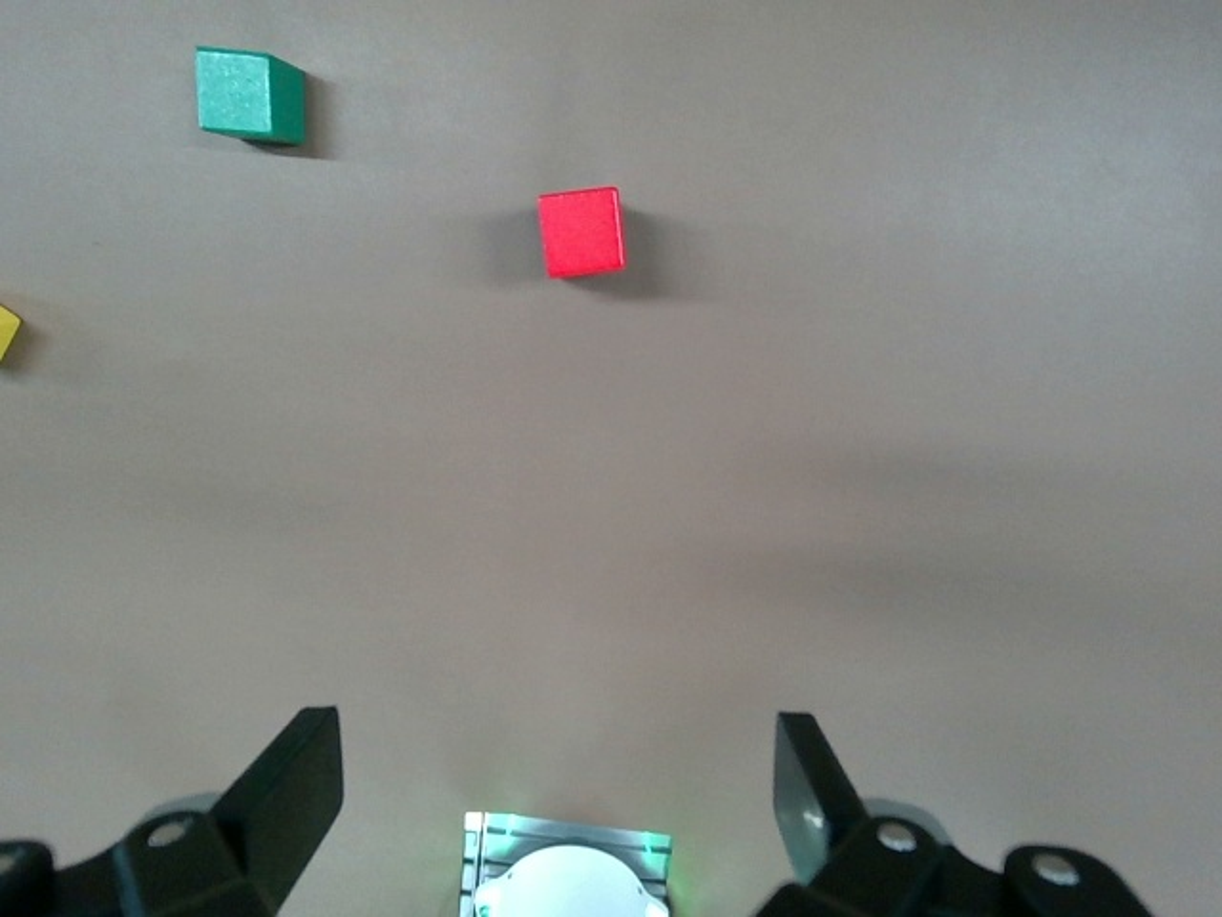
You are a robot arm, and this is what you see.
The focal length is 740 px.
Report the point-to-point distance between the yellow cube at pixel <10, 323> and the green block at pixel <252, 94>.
Approx. 11.0 inches

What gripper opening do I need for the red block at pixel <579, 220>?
Approx. 1.9 inches

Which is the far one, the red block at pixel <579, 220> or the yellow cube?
The yellow cube

